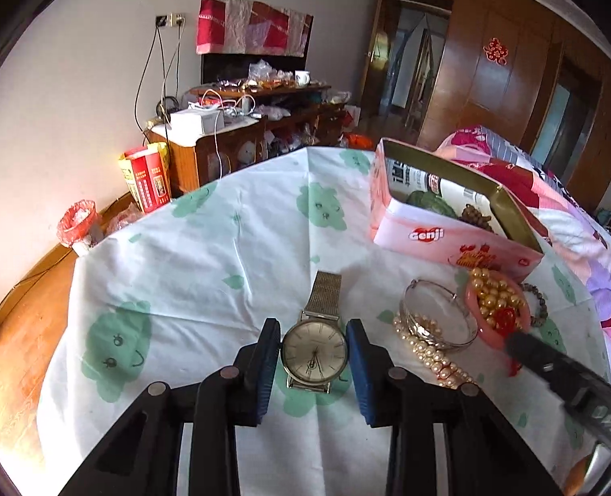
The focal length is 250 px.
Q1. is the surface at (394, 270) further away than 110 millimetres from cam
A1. yes

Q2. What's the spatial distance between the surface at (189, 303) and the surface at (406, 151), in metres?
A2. approx. 0.293 metres

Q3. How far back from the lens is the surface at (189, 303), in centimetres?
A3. approx. 13.4 centimetres

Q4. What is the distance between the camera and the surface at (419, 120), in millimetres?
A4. approx. 2937 millimetres

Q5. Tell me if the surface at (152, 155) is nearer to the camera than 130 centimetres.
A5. yes

